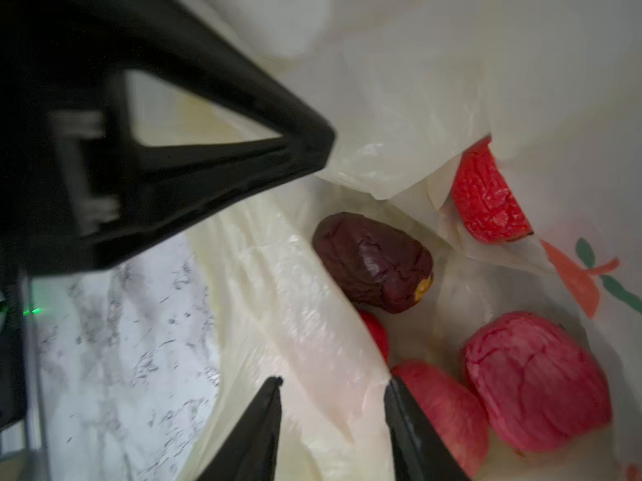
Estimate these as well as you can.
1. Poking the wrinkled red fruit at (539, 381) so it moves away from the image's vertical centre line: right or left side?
left
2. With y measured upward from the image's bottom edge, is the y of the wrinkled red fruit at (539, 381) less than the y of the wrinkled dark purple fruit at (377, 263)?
yes
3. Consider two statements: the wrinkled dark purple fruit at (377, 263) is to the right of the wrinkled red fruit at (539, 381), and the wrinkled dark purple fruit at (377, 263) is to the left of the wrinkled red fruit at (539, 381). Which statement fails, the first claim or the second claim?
the first claim
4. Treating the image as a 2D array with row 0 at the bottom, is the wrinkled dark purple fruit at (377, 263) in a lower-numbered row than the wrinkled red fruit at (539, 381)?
no
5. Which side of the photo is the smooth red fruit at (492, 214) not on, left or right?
left
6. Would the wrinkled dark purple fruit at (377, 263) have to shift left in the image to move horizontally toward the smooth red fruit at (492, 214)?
no
